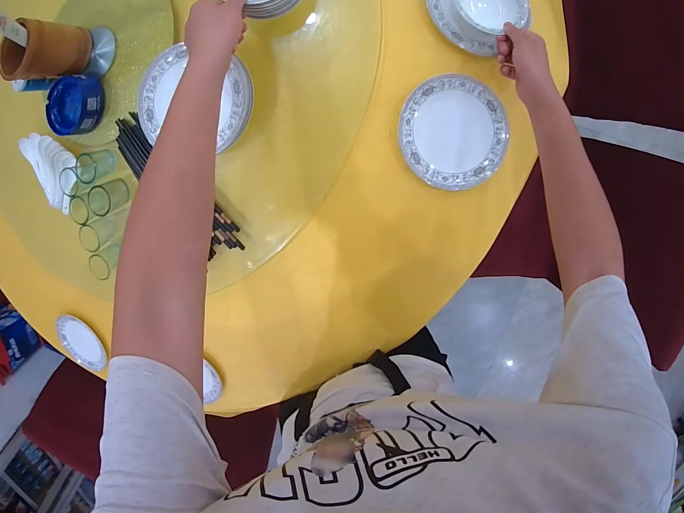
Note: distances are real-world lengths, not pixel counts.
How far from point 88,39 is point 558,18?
2.661ft

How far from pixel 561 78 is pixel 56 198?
94.9 centimetres

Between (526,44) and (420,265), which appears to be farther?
(420,265)

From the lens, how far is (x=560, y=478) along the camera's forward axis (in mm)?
164

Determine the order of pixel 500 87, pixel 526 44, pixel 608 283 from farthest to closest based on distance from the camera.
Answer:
pixel 500 87
pixel 526 44
pixel 608 283

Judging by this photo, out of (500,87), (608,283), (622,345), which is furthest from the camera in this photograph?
(500,87)

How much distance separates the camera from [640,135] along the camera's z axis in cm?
109.0

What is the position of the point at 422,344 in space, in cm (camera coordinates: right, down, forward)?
(15.5, 17.3, 64.9)

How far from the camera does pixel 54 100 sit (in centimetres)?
40.6

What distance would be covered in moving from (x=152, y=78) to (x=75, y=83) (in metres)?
0.16

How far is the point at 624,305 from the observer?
0.26m

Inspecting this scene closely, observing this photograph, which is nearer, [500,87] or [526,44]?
[526,44]

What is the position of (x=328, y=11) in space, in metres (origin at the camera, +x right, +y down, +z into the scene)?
(-0.019, -0.353, 0.415)

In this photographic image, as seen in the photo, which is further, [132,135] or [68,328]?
[68,328]

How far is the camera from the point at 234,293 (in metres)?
0.60

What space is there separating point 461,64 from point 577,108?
0.47 m

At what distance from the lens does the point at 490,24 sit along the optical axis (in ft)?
1.23

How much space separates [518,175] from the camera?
51.8cm

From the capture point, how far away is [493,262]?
0.84 metres

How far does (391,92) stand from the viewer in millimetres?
468

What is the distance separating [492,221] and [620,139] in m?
1.28

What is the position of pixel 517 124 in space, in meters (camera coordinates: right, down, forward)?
(0.287, -0.209, 0.484)

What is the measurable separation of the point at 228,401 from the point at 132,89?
0.67 metres
